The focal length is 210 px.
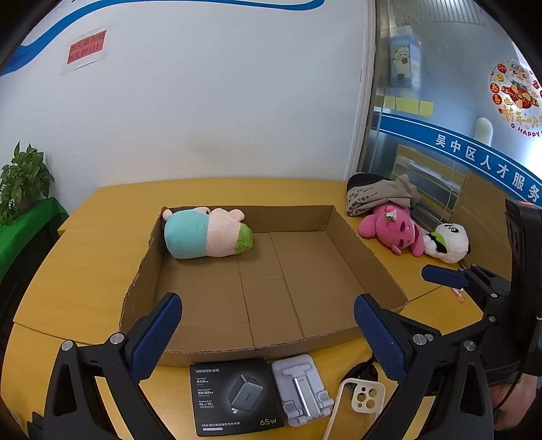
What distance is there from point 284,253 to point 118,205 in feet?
2.039

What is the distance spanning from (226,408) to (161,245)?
34.7 cm

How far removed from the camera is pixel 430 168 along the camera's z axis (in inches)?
26.16

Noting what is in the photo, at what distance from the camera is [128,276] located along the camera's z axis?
0.367 meters

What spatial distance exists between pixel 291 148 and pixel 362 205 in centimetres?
45.8

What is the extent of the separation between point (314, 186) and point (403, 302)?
731mm

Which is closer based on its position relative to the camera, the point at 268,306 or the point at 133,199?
the point at 268,306

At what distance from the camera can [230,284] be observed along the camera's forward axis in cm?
38.8

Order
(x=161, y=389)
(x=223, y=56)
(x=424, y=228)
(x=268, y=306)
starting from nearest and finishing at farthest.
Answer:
(x=161, y=389) < (x=268, y=306) < (x=223, y=56) < (x=424, y=228)

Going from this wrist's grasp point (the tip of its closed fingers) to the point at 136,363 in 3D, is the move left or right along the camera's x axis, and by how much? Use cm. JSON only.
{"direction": "left", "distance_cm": 5.1}

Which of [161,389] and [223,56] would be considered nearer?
[161,389]

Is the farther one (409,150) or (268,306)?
(409,150)

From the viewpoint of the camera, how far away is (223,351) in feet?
0.667

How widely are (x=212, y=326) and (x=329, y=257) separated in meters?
0.317

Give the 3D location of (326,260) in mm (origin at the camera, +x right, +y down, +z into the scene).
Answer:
(140, 63, 483)

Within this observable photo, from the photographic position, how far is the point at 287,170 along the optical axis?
995mm

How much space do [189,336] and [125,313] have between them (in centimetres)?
10.8

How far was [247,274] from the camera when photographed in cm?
41.7

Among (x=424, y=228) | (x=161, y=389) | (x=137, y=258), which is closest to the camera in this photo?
(x=161, y=389)

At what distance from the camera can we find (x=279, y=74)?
717 millimetres

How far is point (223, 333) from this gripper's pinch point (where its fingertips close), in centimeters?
21.8

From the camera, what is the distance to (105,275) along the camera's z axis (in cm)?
35.2

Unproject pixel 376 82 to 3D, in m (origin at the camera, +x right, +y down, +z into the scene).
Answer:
(0.575, -0.800, 0.775)

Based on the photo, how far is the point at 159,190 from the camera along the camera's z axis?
29.71 inches

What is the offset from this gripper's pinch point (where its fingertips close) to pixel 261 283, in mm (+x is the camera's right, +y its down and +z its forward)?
(-13, 63, 269)

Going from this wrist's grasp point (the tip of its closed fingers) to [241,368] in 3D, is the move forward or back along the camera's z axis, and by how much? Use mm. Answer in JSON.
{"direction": "forward", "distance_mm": 87}

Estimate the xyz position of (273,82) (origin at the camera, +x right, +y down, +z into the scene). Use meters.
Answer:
(0.025, -0.661, 0.734)
